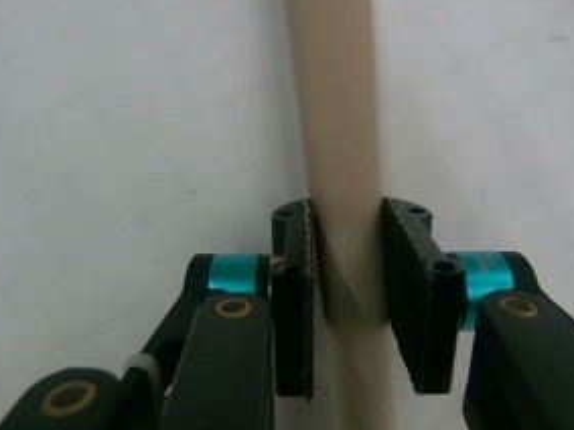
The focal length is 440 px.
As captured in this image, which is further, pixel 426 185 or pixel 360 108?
pixel 426 185

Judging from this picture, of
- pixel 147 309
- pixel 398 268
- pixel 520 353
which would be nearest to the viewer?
pixel 520 353

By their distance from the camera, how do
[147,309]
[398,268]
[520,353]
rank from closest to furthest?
[520,353] → [398,268] → [147,309]

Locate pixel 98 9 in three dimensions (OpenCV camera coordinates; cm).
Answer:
(-5.3, -5.8, 12.6)

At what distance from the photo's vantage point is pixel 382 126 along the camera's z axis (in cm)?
11.8

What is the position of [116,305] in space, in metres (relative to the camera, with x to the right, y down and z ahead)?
(-0.041, 0.022, 0.108)

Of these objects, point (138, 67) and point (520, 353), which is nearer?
point (520, 353)

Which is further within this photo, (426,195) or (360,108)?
(426,195)

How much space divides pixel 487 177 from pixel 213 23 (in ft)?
0.283

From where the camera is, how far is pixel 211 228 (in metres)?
0.112

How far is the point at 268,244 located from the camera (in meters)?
0.111

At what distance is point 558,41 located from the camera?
124 mm

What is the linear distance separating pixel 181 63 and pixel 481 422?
0.109 m

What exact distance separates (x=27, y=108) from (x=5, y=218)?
3.0cm

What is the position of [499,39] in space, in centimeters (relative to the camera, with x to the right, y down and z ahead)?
(6.1, -5.0, 12.4)

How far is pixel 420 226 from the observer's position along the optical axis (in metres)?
0.080

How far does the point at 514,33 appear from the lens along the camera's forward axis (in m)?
0.124

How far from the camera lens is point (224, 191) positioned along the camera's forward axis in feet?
0.374

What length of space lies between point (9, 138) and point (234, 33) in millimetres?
66

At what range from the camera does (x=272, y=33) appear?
0.407ft

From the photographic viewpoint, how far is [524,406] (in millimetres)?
49

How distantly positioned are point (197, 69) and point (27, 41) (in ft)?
0.157

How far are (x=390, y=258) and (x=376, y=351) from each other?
19 mm
